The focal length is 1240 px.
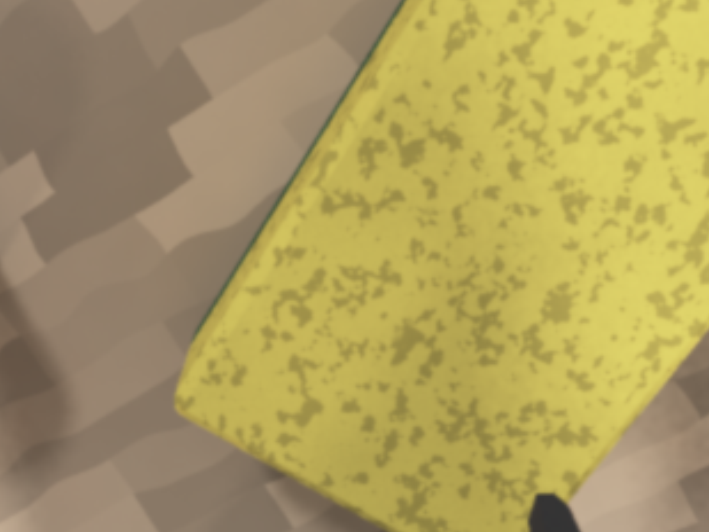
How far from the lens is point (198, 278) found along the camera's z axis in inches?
8.36

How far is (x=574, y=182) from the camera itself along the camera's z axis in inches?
6.99

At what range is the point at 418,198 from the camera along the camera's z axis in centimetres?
17.8

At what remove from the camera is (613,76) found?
17.3 cm

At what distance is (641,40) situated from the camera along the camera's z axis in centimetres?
17.2

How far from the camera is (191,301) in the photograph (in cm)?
21.4

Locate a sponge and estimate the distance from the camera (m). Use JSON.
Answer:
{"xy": [517, 218], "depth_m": 0.179}
